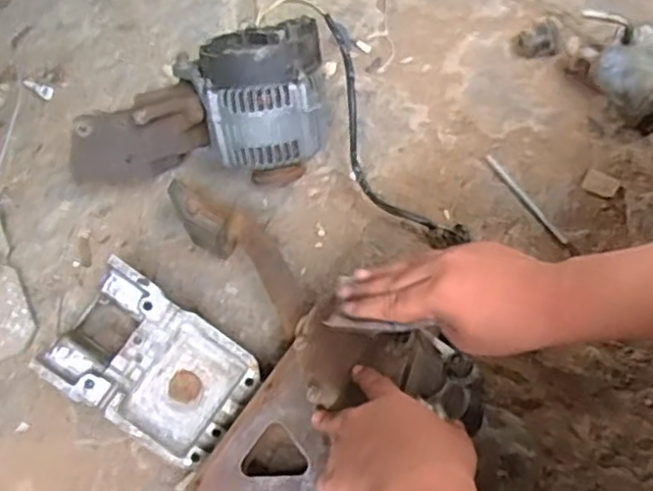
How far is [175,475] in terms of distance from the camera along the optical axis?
0.72m

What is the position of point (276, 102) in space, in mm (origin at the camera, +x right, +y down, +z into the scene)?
(-52, -147, 720)

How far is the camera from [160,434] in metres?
0.72

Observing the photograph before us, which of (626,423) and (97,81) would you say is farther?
(97,81)

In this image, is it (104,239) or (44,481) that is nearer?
(44,481)

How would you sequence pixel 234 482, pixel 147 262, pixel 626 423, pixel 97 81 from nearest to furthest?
pixel 234 482 < pixel 626 423 < pixel 147 262 < pixel 97 81

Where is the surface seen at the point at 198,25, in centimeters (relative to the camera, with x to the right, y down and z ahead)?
(-17.1, -29.4, 93.2)

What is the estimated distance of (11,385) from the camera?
0.76m

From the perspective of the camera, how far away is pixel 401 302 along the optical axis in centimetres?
52.4

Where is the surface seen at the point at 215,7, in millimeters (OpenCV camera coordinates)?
(-150, -320, 939)

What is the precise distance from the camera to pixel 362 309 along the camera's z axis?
553mm

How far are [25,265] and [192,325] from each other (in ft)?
0.75

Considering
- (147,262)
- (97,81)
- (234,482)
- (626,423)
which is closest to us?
(234,482)

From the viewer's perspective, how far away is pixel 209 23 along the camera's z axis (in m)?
0.94

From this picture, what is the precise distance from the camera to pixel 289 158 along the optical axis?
760 mm

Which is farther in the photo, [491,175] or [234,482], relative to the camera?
[491,175]

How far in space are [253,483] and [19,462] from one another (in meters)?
0.27

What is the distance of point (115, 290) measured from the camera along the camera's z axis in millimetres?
728

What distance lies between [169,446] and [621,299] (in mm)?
474

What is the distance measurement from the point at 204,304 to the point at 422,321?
12.86 inches

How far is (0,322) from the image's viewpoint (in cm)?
75.9

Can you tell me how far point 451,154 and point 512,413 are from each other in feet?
1.04

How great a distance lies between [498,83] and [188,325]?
489 mm
